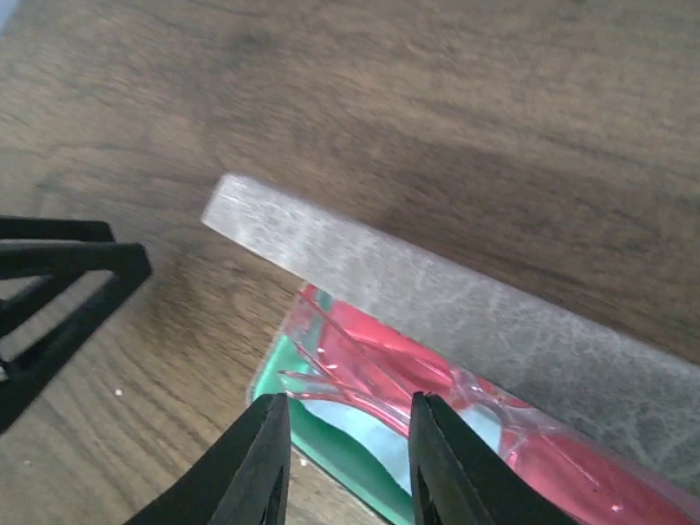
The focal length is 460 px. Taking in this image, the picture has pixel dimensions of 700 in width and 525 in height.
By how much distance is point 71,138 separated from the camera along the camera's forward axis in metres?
0.324

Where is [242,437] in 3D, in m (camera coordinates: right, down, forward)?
(-0.017, 0.028, 0.073)

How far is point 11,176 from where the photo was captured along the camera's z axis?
34.6cm

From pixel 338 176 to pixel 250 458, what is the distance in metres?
0.162

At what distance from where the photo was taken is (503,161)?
182 millimetres

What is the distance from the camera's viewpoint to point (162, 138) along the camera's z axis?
0.279m

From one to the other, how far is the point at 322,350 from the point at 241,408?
5.5 centimetres

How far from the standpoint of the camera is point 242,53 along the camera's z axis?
27.0 centimetres

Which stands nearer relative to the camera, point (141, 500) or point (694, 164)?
point (694, 164)

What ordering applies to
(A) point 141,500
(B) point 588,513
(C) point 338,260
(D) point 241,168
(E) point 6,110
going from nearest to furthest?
(C) point 338,260, (B) point 588,513, (A) point 141,500, (D) point 241,168, (E) point 6,110

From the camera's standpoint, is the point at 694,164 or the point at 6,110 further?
the point at 6,110

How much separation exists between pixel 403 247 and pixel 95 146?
0.959 feet

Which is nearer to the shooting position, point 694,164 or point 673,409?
point 673,409

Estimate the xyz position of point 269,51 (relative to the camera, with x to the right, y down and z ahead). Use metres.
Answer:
(-0.046, -0.121, 0.261)

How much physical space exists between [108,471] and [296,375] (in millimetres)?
123

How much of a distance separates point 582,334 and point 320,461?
4.71 inches

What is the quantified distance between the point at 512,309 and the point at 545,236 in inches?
3.76

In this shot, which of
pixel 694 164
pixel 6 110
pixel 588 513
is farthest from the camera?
pixel 6 110

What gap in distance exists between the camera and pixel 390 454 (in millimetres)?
156

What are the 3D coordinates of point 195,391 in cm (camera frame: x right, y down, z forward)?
(-7.2, 6.0, 21.3)

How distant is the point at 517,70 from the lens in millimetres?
191

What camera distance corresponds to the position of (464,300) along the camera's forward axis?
8.7cm

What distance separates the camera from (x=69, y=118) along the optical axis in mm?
334
